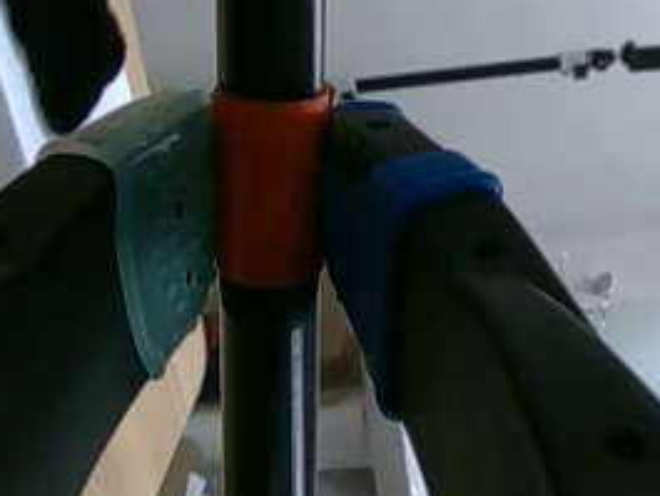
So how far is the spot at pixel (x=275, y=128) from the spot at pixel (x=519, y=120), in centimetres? 225 cm.
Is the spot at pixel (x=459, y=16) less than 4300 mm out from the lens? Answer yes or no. Yes.
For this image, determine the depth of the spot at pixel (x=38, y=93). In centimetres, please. 34 cm.
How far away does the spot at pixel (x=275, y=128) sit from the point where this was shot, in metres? 0.11 m.
